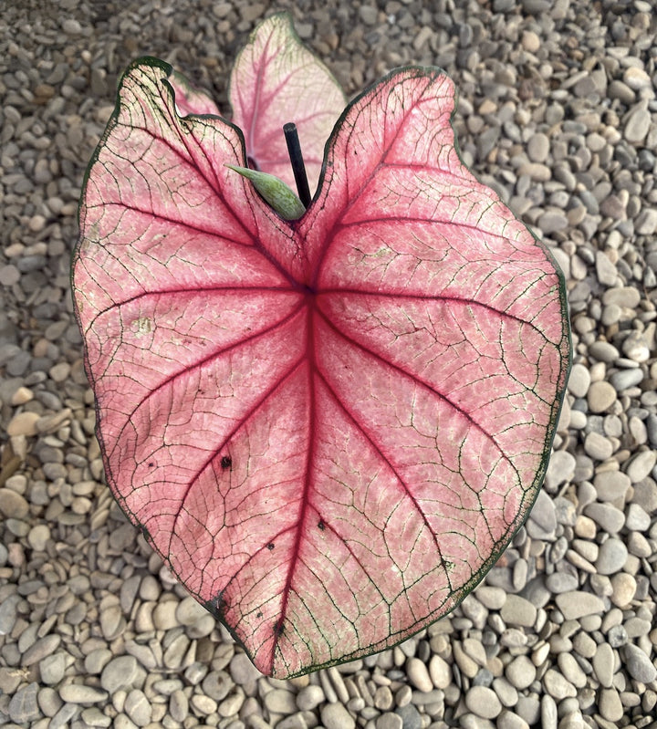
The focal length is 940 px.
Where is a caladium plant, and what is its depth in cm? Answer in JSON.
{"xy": [314, 353], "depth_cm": 39.5}
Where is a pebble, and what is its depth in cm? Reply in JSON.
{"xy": [578, 604], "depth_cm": 53.7}
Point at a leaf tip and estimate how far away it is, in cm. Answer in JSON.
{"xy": [273, 192], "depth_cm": 38.7}
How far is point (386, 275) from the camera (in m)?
0.385
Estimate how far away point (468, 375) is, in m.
0.370
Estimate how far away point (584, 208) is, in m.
0.629
